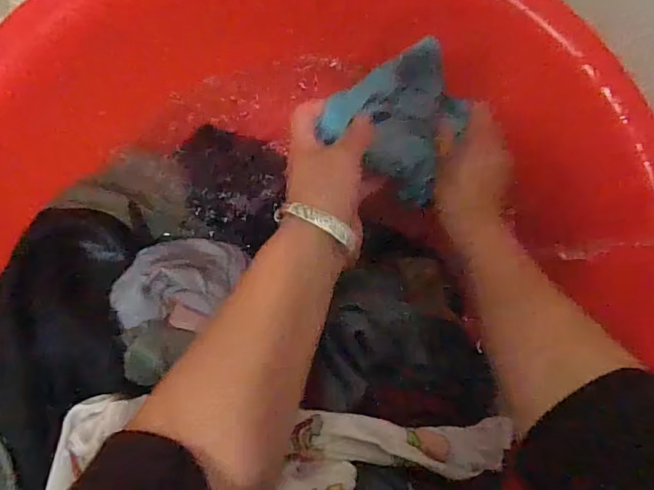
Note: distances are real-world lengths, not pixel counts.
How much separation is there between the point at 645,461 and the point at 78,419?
1.103 ft

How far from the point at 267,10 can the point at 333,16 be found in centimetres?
5.8

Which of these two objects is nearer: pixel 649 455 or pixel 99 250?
pixel 649 455

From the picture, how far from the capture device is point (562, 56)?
0.354m

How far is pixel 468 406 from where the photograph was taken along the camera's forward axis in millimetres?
365

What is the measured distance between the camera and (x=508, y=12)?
362 mm

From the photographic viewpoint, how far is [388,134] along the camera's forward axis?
0.395m

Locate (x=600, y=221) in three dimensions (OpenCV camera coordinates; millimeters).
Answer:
(210, -18, 366)

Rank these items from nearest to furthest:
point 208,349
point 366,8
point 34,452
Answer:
1. point 208,349
2. point 34,452
3. point 366,8

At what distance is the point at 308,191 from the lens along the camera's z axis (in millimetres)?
315

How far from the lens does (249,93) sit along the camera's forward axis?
1.479 ft

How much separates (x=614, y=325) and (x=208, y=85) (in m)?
0.393

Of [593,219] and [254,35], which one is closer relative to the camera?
[593,219]

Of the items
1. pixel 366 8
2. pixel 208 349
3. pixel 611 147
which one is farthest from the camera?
pixel 366 8

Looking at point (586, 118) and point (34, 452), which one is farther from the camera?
point (586, 118)

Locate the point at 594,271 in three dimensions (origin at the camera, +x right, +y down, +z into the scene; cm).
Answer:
(20.8, 2.1, 37.1)

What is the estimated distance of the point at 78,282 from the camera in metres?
0.354

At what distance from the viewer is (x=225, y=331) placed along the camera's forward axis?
0.845 ft

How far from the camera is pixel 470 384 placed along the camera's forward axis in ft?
1.210

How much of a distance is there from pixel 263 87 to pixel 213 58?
0.053 metres

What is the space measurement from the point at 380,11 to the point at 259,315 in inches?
11.44

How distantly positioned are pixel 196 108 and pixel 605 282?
0.376 metres

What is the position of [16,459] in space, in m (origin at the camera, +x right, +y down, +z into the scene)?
(-0.185, 0.128, 0.284)
